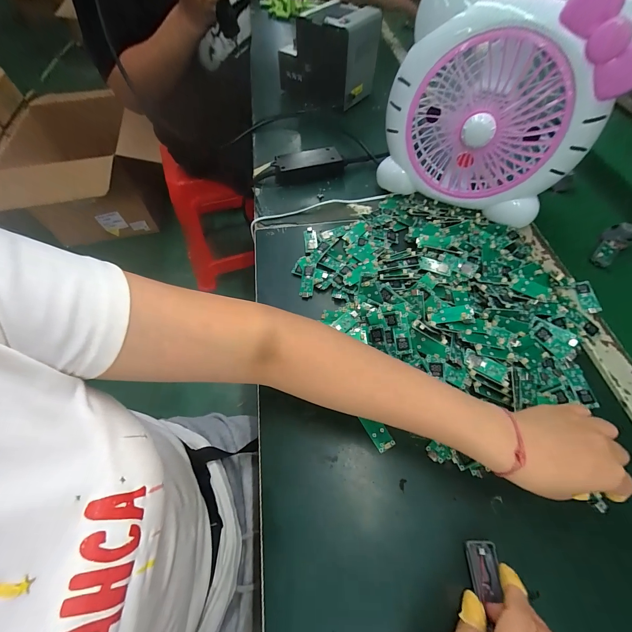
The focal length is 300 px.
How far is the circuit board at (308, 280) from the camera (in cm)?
41.8
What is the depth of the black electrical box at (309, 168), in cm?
54.4
